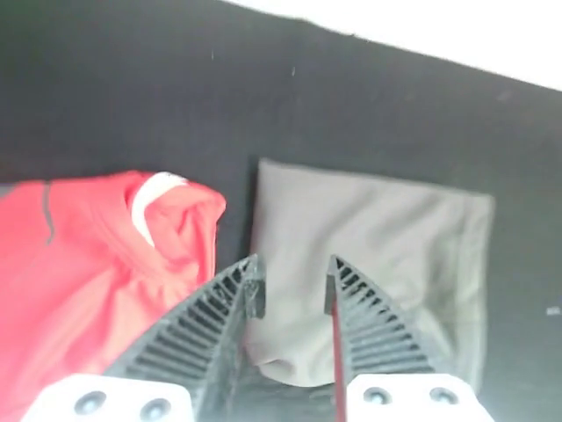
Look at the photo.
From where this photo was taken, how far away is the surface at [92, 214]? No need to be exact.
250 millimeters

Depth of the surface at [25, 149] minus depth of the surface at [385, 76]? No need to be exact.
-72 millimeters

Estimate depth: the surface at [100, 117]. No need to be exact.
279 millimeters

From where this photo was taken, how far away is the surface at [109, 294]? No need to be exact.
251 millimeters

